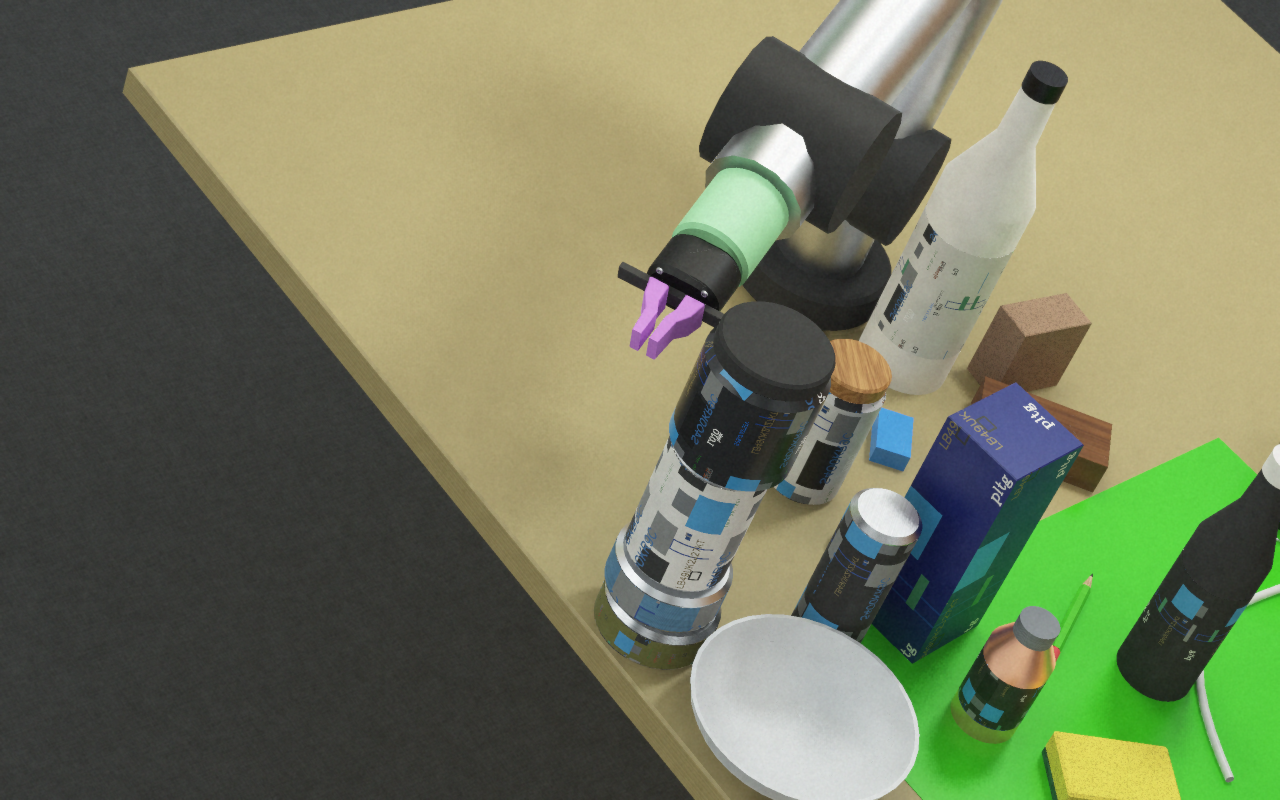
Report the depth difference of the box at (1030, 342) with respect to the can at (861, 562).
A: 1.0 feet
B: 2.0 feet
A
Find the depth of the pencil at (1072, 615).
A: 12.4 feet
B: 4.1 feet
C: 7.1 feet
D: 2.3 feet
C
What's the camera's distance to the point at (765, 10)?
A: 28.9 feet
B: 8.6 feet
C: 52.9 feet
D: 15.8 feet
B
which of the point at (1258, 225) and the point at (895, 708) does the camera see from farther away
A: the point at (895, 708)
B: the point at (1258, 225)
B
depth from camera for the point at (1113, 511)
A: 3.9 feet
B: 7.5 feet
B
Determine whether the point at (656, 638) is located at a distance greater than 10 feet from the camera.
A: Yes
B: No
B
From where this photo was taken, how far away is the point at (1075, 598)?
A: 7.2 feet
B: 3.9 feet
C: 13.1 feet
A
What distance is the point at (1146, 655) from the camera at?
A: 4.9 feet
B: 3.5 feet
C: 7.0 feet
C
